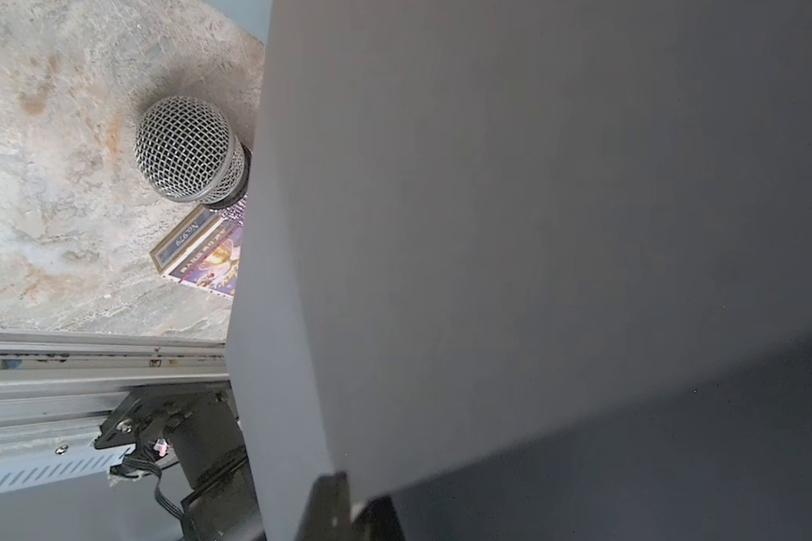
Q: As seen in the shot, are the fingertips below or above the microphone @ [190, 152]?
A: below
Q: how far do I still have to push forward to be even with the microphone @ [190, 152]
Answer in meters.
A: 0.17 m
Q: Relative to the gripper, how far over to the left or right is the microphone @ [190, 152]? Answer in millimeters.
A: 79 mm to the left
